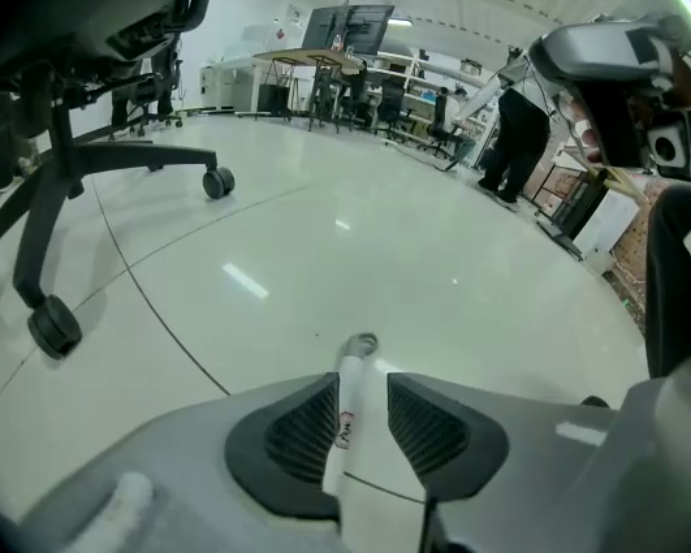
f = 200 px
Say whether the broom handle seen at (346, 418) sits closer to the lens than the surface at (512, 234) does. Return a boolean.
True
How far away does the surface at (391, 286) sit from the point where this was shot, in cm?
28 cm.
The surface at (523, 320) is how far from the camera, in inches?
Approximately 11 in.
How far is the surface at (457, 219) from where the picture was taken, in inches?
Depth: 23 in.
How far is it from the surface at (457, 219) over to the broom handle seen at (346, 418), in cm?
Looks like 65 cm.
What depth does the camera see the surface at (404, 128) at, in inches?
127 in or so.
